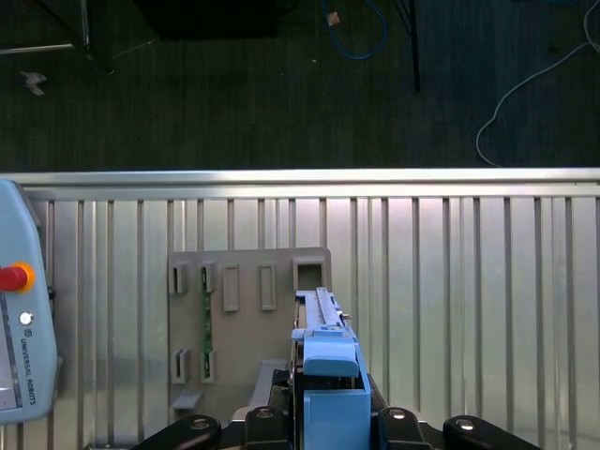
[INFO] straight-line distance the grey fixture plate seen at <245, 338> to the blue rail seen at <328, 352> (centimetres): 37
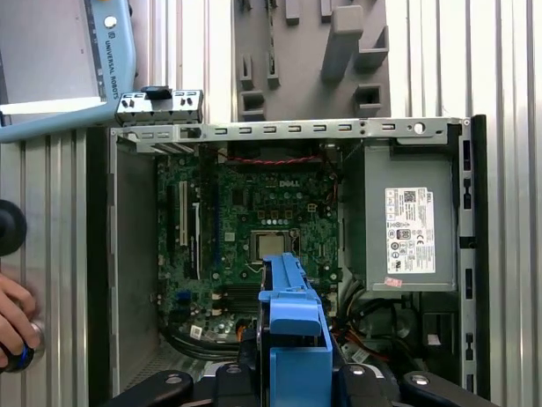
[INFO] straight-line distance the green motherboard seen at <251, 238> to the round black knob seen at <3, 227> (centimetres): 36
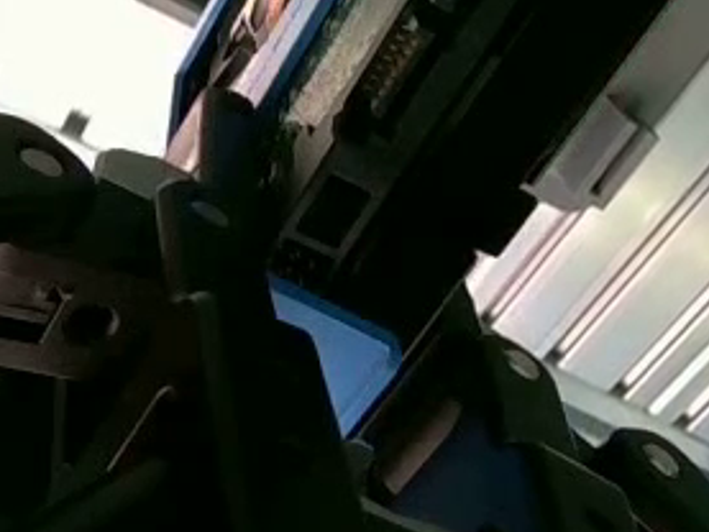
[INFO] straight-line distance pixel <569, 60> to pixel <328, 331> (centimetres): 4
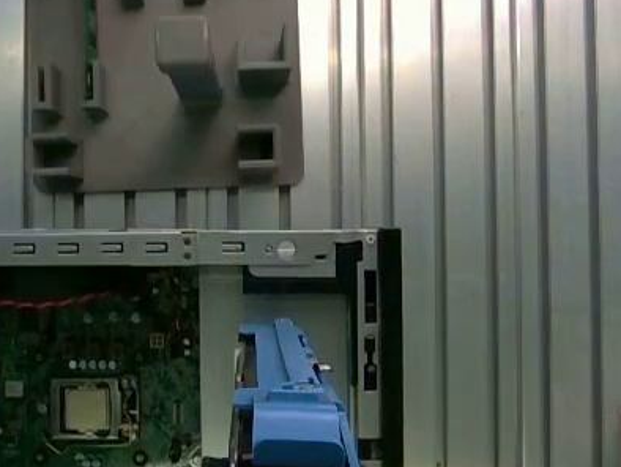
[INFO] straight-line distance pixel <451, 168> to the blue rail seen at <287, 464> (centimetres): 41
